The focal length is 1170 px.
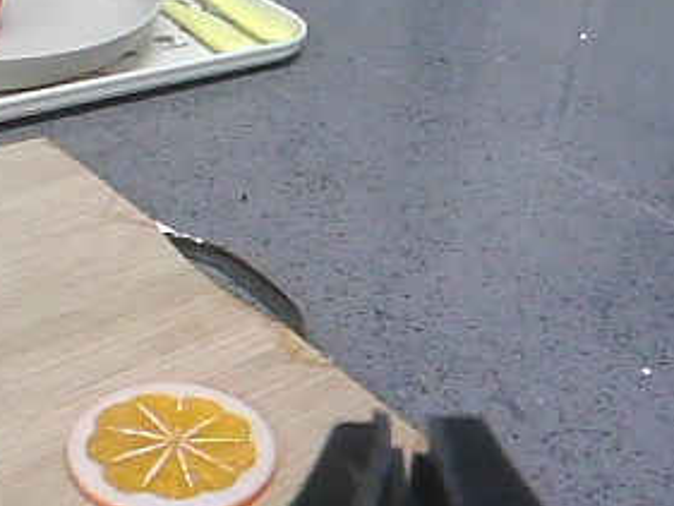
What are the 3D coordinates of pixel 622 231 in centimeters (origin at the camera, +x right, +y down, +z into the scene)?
(12.8, -1.0, 52.0)

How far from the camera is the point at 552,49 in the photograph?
0.703 metres

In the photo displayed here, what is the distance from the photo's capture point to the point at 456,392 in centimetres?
41.0

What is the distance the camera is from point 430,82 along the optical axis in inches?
25.08

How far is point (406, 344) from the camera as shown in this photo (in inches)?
16.97

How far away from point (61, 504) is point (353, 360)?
0.125 m

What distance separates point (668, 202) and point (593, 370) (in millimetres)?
152

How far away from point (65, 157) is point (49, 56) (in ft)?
0.246

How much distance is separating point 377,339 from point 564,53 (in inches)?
12.99

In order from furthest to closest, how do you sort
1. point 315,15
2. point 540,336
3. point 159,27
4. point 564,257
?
point 315,15
point 159,27
point 564,257
point 540,336

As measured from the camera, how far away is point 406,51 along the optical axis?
0.670 meters

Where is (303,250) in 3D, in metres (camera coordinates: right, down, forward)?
(-0.013, -0.001, 0.476)

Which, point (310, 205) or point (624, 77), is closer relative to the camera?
point (310, 205)

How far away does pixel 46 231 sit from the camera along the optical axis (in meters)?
0.440

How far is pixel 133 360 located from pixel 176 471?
56 millimetres

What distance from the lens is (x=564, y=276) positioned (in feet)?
1.579

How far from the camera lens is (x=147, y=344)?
392 millimetres

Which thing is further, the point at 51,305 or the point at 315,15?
the point at 315,15

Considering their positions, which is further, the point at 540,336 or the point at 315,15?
the point at 315,15

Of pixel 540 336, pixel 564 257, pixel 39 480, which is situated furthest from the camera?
pixel 564 257

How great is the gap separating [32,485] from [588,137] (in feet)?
1.197

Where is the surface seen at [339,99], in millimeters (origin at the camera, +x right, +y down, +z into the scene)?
(1, -79, 605)

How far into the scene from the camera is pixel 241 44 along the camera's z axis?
628 millimetres
